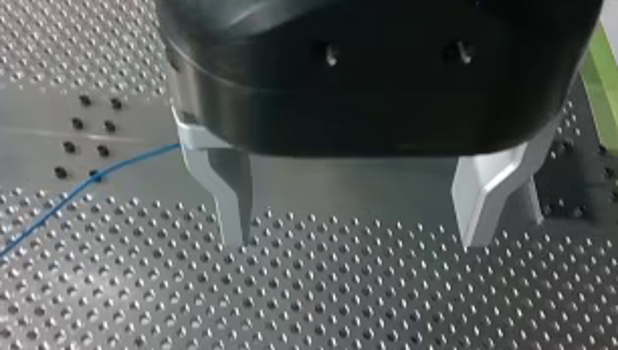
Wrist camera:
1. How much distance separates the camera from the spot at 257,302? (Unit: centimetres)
49.9 centimeters
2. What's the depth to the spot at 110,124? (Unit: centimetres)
59.4 centimeters
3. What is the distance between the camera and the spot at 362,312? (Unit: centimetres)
50.6 centimeters
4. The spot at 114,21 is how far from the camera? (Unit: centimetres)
68.6 centimeters
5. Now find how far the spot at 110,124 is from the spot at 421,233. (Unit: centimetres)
31.2 centimeters
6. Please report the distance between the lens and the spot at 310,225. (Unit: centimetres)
55.0 centimeters
